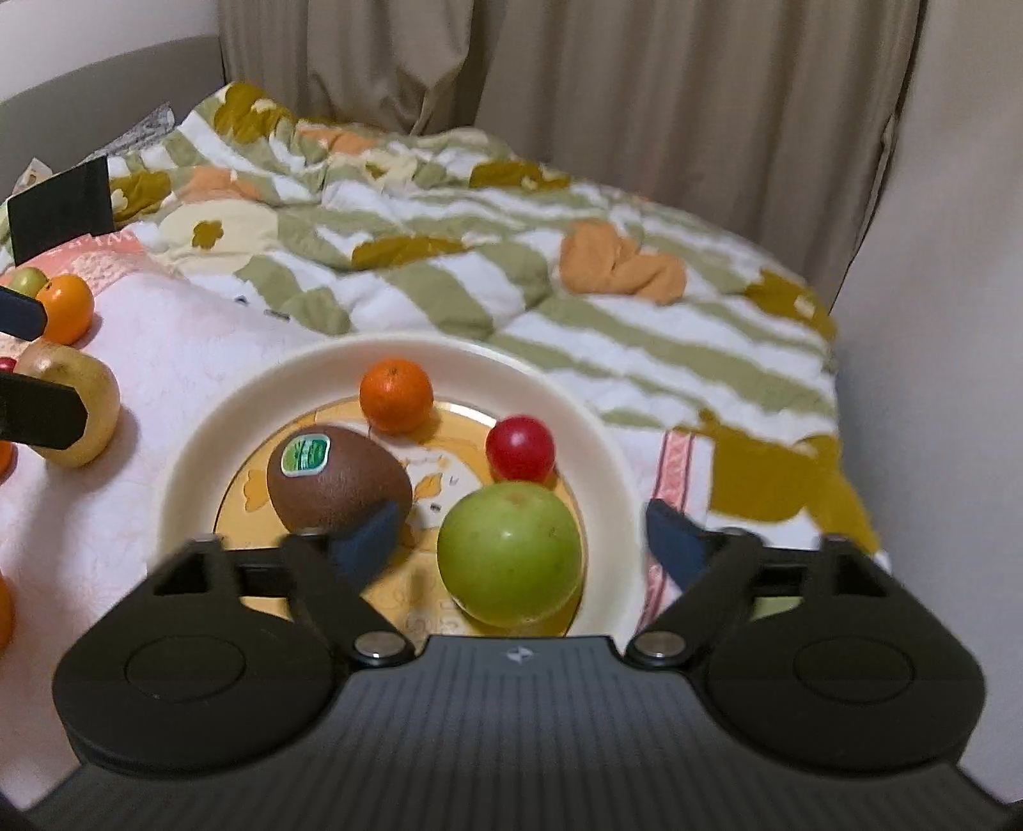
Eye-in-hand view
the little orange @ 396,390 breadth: 3.6 centimeters
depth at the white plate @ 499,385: 23.9 centimeters
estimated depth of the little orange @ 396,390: 21.6 centimeters
